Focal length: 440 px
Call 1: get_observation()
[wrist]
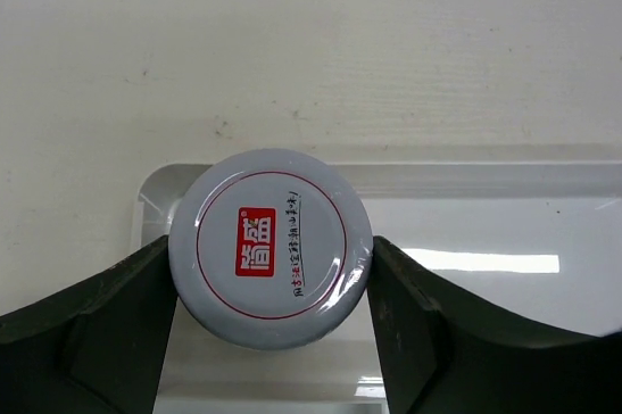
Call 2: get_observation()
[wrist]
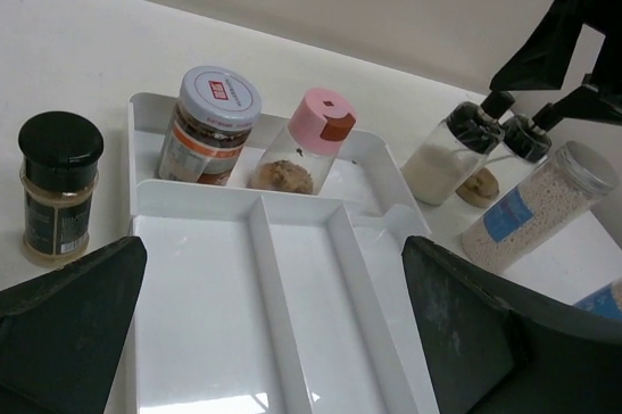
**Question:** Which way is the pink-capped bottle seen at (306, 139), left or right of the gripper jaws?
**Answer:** Right.

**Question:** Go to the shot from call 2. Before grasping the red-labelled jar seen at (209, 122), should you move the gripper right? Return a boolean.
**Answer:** False

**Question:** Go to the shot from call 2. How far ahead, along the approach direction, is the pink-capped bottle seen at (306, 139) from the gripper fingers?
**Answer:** ~17.6 cm.

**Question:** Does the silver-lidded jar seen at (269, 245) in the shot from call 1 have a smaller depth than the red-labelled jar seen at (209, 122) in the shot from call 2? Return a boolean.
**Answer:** True

